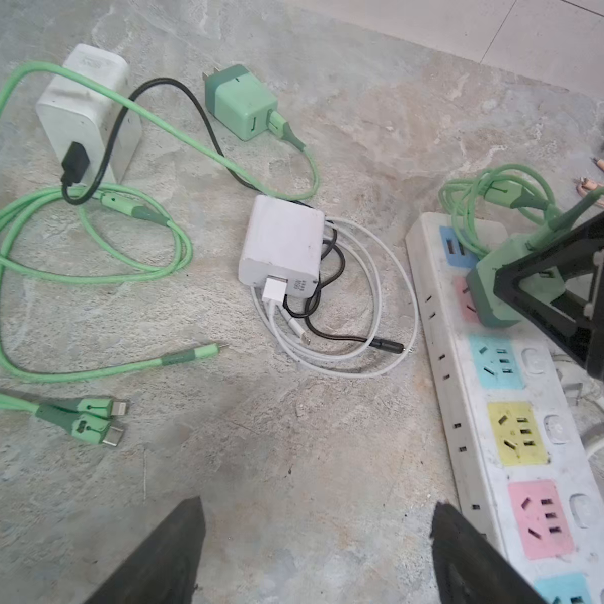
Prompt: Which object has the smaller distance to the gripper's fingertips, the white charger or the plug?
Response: white charger

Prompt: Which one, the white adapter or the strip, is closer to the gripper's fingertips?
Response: strip

